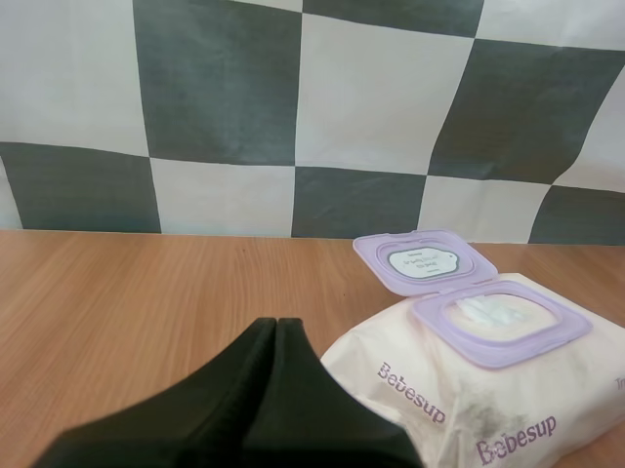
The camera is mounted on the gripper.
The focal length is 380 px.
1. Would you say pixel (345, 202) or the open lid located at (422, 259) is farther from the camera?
pixel (345, 202)
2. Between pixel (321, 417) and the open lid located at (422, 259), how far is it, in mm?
roughly 248 millimetres
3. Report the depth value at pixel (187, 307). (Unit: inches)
roughly 13.2 inches
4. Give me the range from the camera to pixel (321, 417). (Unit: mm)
roughly 63 millimetres
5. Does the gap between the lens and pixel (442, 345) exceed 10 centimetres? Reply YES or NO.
YES
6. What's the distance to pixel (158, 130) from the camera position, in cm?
roughly 38.7 centimetres
